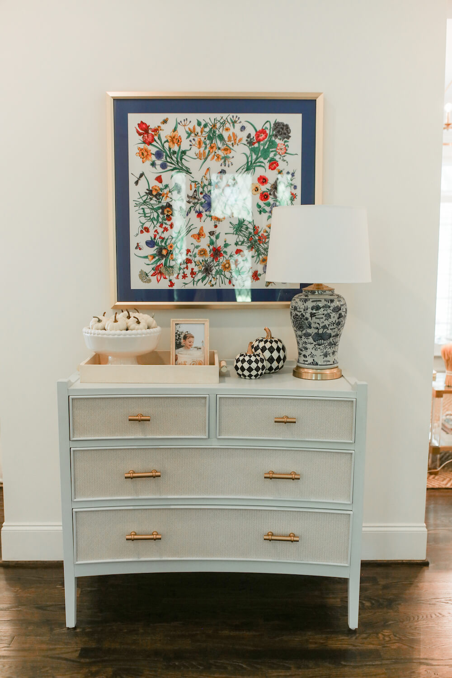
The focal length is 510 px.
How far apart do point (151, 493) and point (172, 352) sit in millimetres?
507

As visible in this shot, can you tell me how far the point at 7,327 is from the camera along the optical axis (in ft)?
7.16

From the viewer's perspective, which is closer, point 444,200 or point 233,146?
point 233,146

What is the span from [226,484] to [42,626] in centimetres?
83

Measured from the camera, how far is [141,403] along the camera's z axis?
1.76 meters

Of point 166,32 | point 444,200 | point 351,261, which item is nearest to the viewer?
point 351,261

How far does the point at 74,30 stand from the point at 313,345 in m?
1.55

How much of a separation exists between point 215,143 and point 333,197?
1.75 ft

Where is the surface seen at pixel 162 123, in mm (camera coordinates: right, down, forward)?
(-253, -864, 2062)

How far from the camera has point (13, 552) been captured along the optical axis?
2.25 meters

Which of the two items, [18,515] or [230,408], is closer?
[230,408]

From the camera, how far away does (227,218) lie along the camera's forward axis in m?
2.11

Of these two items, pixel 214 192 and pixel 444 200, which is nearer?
pixel 214 192

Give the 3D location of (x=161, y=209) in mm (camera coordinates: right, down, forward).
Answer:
(-264, -529, 2109)

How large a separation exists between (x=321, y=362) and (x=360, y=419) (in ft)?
0.84

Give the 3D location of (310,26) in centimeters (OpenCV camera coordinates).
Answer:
(33, -123, 203)

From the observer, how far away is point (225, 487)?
1.80 m

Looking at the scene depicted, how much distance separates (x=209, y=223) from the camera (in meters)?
2.11

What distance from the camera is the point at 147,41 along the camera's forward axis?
2035 millimetres

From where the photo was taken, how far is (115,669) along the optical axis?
162 cm

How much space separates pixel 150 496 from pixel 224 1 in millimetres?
1904

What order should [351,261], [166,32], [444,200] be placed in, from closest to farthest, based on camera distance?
1. [351,261]
2. [166,32]
3. [444,200]

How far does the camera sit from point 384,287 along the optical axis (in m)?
2.18
